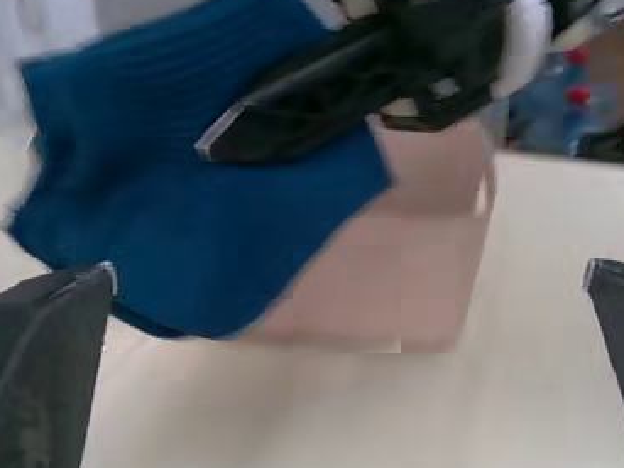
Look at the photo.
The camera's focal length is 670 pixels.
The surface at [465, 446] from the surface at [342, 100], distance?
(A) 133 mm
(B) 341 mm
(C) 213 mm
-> C
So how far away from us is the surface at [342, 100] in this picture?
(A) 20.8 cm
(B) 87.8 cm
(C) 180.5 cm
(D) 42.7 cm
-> A
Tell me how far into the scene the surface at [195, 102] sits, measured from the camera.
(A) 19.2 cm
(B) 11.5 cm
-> A
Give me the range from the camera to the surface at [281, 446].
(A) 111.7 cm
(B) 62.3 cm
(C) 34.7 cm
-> C
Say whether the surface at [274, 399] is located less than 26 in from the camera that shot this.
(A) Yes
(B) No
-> A
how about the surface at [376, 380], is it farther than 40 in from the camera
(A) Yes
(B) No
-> B
